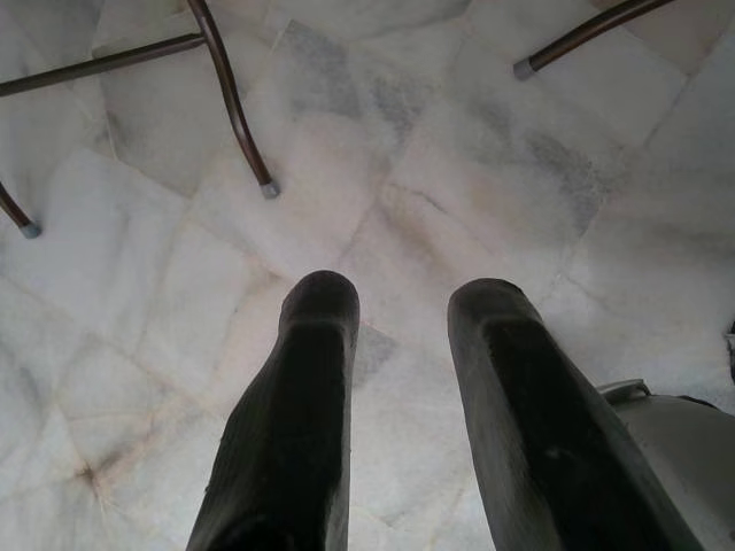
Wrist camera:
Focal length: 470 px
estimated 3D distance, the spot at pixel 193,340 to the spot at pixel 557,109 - 23.6 in.
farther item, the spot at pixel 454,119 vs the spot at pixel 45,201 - The spot at pixel 45,201.
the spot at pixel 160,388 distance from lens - 27.8 in.
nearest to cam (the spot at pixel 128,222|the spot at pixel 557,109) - The spot at pixel 557,109.
